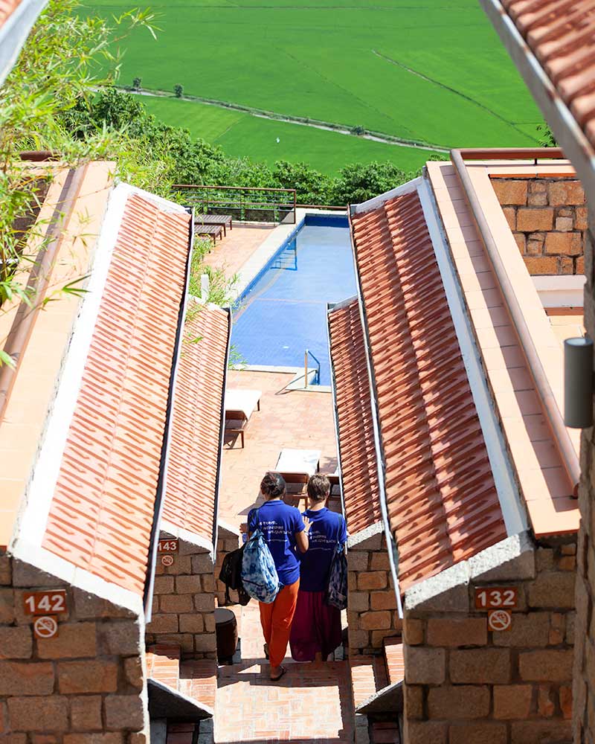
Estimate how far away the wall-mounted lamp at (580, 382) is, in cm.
445.7
